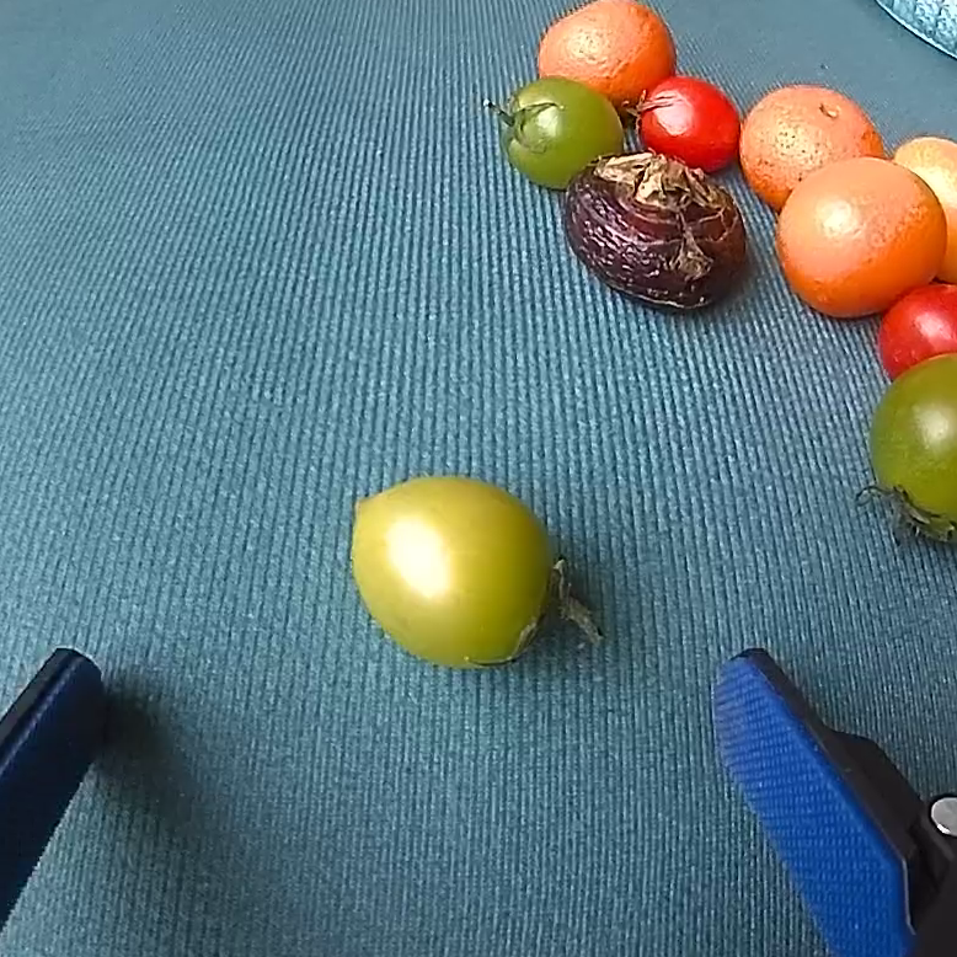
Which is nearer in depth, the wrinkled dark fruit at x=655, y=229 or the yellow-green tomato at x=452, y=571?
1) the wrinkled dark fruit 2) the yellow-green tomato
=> 2
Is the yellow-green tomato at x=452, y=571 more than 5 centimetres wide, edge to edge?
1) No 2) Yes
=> 1
